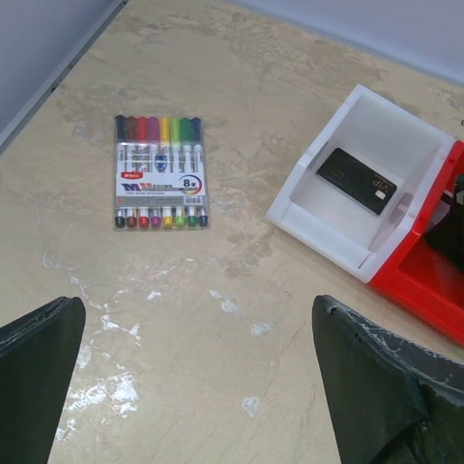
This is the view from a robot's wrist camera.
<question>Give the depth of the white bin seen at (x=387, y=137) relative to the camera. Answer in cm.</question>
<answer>The white bin seen at (x=387, y=137) sits about 46.7 cm away.</answer>
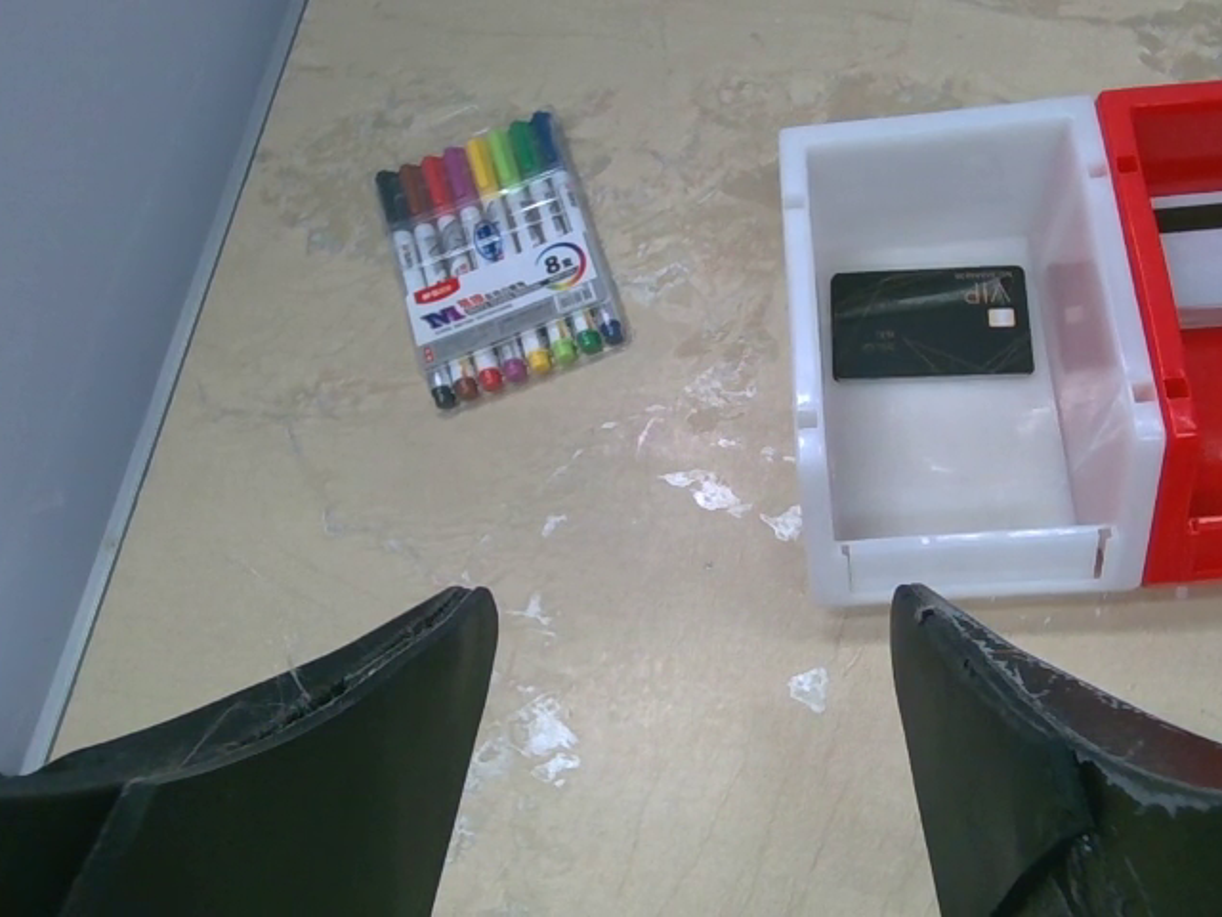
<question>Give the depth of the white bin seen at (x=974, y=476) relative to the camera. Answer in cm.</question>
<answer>The white bin seen at (x=974, y=476) sits about 34.7 cm away.</answer>
